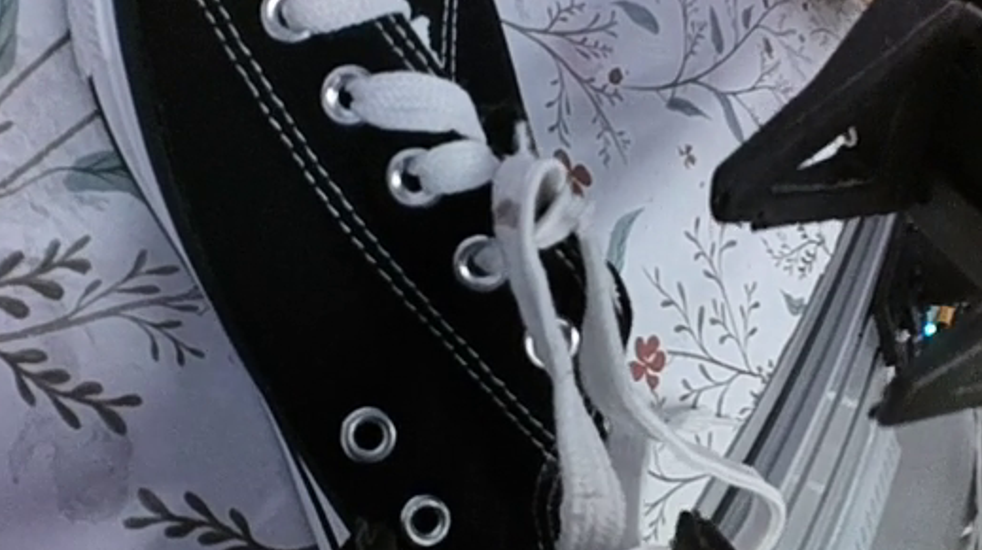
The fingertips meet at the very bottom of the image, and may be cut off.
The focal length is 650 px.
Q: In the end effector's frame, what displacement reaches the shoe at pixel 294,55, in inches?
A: Shift 1.5 inches to the left, 2.8 inches up and 1.2 inches forward.
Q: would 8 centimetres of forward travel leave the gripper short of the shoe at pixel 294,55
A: no
